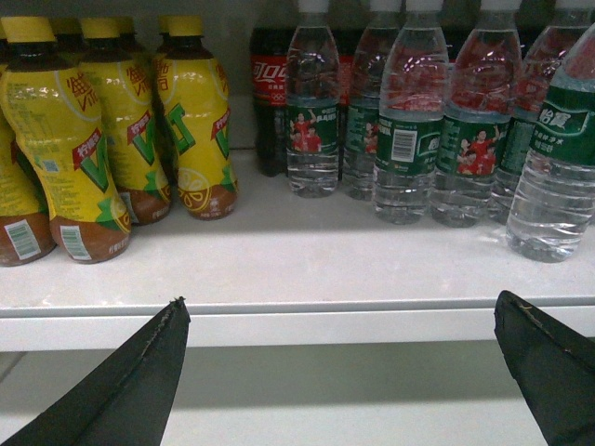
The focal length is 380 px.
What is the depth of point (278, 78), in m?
0.451
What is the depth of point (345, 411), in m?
0.487
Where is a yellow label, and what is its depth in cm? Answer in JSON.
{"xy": [52, 109], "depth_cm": 27.8}
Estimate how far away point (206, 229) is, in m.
0.413
